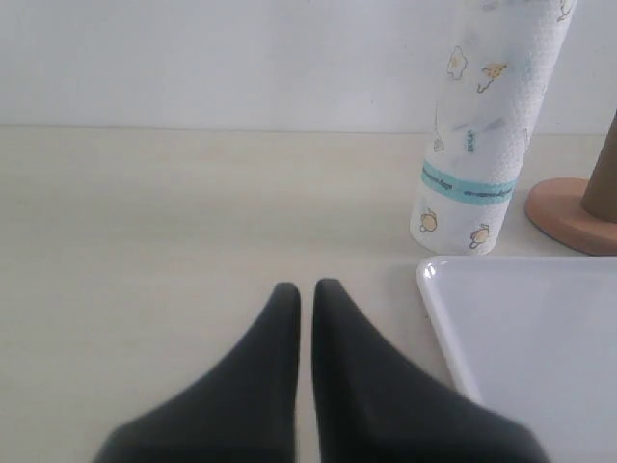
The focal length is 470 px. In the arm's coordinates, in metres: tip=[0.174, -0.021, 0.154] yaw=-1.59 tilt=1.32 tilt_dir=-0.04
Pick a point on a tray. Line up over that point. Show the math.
Tray: pixel (521, 338)
Where the gripper would land: below the picture
Gap right in the picture ≈ 0.166 m
Gap up in the picture ≈ 0.155 m
Picture right, in the arm's axes = (cos(yaw), sin(yaw)) = (cos(-1.59), sin(-1.59)) = (-0.019, -1.000)
Picture up, in the arm's axes = (-sin(yaw), cos(yaw)) = (1.000, -0.019)
Move = gap right * picture right + gap up * picture up = 0.166 * (-0.019, -1.000) + 0.155 * (1.000, -0.019) = (0.152, -0.169) m
New position = tip + move = (0.174, -0.021) + (0.152, -0.169) = (0.326, -0.190) m
Distance to move = sqrt(0.152^2 + (-0.169)^2) = 0.227 m
Already lined up (within 0.02 m)? 0.227 >= 0.02, so no
